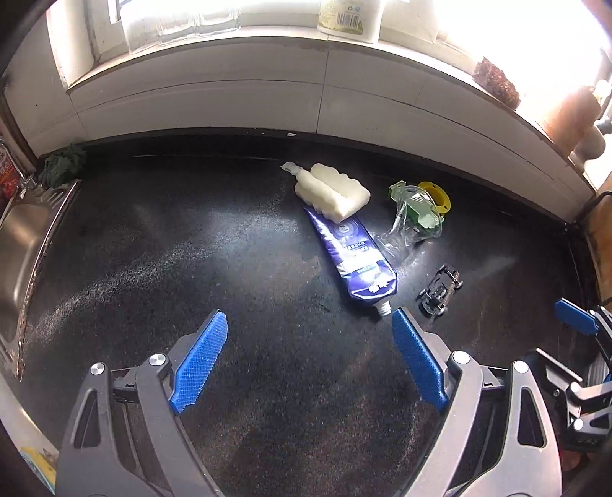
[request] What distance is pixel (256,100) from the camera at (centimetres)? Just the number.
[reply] 24.6
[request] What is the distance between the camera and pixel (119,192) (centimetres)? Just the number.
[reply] 26.6
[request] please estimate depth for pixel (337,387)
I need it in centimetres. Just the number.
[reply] 18.5
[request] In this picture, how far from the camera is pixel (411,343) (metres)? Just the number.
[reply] 0.088
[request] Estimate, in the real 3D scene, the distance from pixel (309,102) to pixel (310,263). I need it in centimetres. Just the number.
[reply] 19.3
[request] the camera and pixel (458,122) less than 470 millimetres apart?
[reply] Yes
